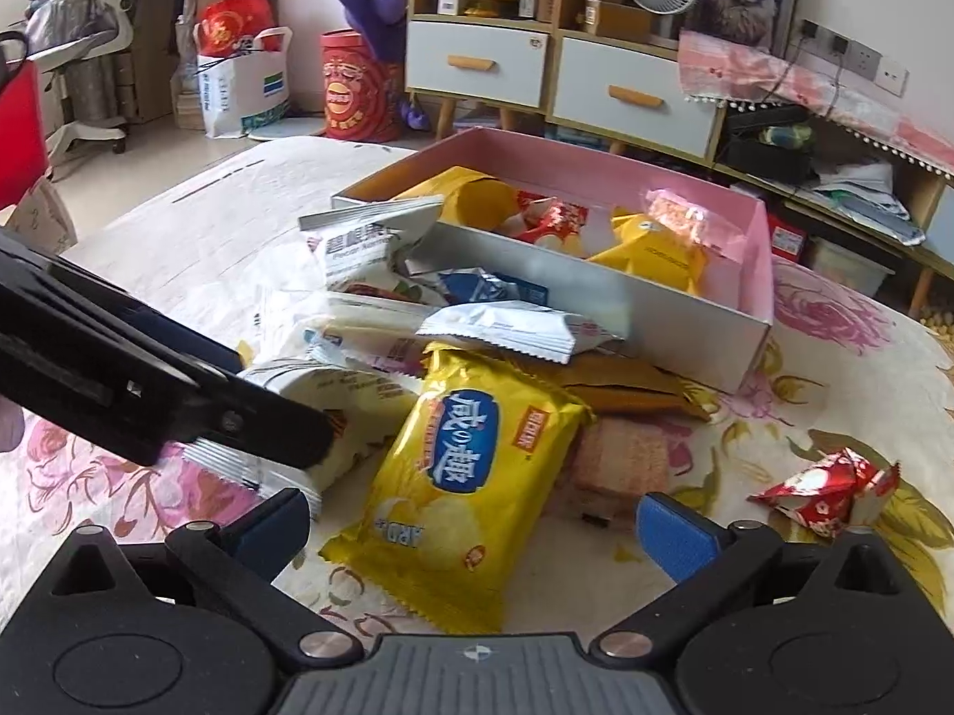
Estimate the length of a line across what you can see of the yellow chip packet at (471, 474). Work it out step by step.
True size ≈ 8.4 cm
Edges: (403, 603), (525, 374)
Size in pixels = √((525 - 403)² + (603 - 374)²) = 259 px
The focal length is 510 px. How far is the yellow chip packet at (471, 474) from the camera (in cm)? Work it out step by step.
Depth = focal length × true size / size in pixels = 510 × 8.4 / 259 = 16.5 cm
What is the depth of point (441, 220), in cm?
25.5
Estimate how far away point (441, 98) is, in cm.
122.2
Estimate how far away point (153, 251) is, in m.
0.318
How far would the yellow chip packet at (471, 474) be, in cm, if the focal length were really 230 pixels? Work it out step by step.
Depth = focal length × true size / size in pixels = 230 × 8.4 / 259 = 7.5 cm
